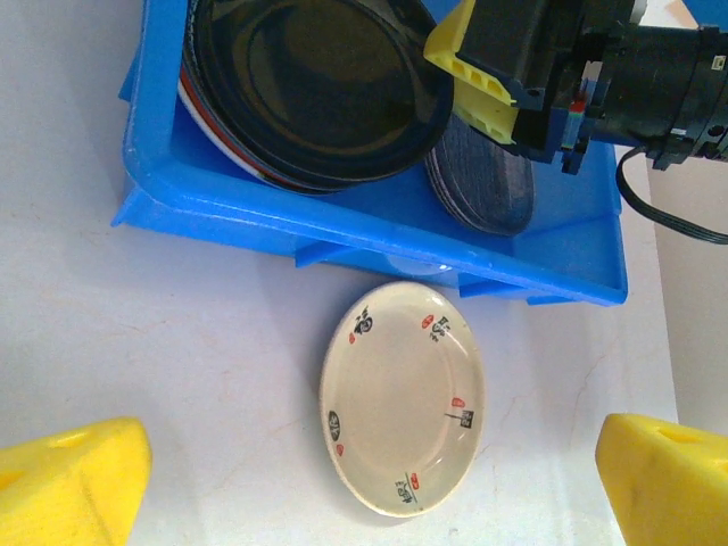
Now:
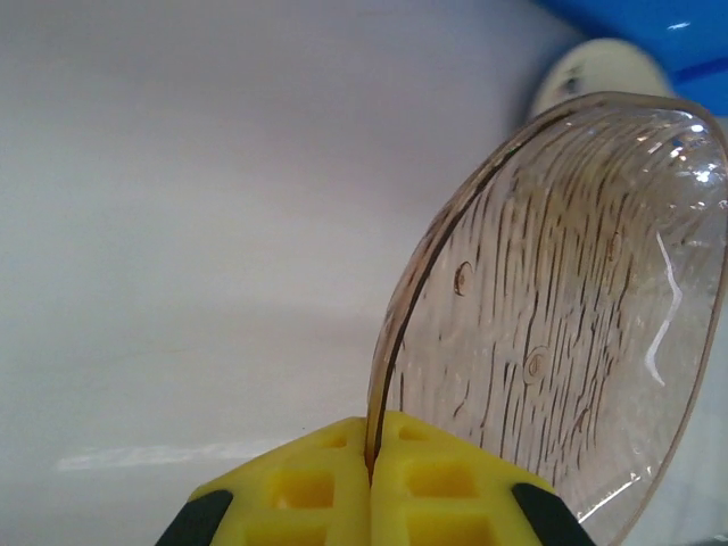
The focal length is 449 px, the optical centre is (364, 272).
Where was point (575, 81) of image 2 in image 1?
[365, 320]
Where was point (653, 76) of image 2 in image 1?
[437, 296]
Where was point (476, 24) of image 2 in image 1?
[257, 301]
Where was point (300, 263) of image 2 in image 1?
out of view
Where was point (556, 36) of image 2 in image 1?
[346, 282]
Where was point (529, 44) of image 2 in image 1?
[316, 300]
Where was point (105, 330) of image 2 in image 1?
out of view
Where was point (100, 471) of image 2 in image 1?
out of view
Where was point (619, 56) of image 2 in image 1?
[401, 290]
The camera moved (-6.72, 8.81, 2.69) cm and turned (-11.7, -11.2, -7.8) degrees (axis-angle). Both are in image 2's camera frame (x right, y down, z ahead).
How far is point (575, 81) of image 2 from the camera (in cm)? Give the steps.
In image 1: (365, 320)
Lens distortion: small
Corrected for the turn = (365, 320) rotated by (11.7, 11.2, 7.8) degrees = (454, 234)
Parallax in y = 234 - 81 = 153 px
Pixels from centre = 234 - 272 = -38 px
Depth = (focal length * move down - pixels from centre * move ahead) / parallax = (449 * 8.81 - (-38) * 2.69) / 153 = (3955.69 - (-102.22)) / 153 = 4057.91 / 153 = 26.5 cm
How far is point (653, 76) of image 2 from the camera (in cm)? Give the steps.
In image 1: (437, 296)
Lens distortion: small
Corrected for the turn = (437, 296) rotated by (11.7, 11.2, 7.8) degrees = (534, 219)
Parallax in y = 219 - 76 = 143 px
Pixels from centre = 219 - 272 = -53 px
Depth = (focal length * move down - pixels from centre * move ahead) / parallax = (449 * 8.81 - (-53) * 2.69) / 143 = (3955.69 - (-142.57)) / 143 = 4098.26 / 143 = 28.7 cm
